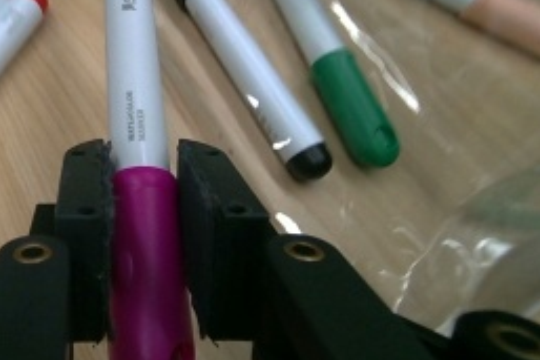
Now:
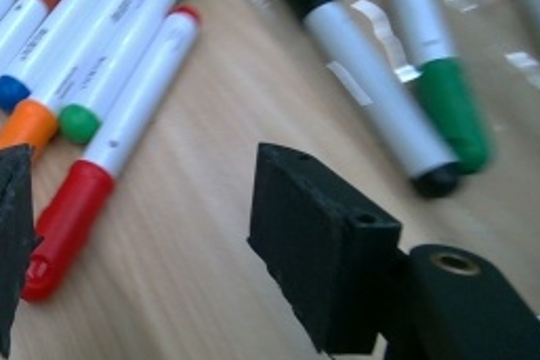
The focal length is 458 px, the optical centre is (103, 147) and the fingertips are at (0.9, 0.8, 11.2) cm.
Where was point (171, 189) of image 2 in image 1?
out of view
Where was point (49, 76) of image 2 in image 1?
out of view
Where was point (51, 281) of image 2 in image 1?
out of view
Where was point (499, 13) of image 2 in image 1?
[370, 10]
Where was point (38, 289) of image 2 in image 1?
out of view
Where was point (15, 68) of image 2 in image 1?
out of view
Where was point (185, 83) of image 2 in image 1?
[25, 67]
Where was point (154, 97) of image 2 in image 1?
out of view
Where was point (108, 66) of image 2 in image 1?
out of view
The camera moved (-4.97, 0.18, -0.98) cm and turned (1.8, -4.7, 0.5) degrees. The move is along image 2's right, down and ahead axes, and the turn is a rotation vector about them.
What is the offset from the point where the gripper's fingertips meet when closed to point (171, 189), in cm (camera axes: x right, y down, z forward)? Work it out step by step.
In image 1: out of view, so can't triangulate
Estimated depth ≈ 16.7 cm
Right of the camera = (x − centre x) × depth / focal length = (171 − 103) × 16.7 / 458 = 2.5 cm
Down from the camera = (y − centre y) × depth / focal length = (189 − 147) × 16.7 / 458 = 1.5 cm
Offset = (right, down, depth) − fingertips = (2.5, 1.5, 16.7) − (0.9, 0.8, 11.2) = (1.6, 0.7, 5.5) cm
Would the fingertips close on that exact spot? no
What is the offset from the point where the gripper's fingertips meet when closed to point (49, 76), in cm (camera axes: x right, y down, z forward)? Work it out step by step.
In image 1: out of view, so can't triangulate
Estimated depth ≈ 17.5 cm
Right of the camera = (x − centre x) × depth / focal length = (49 − 103) × 17.5 / 458 = -2.1 cm
Down from the camera = (y − centre y) × depth / focal length = (76 − 147) × 17.5 / 458 = -2.7 cm
Offset = (right, down, depth) − fingertips = (-2.1, -2.7, 17.5) − (0.9, 0.8, 11.2) = (-3.0, -3.5, 6.3) cm
Would the fingertips close on that exact spot? no
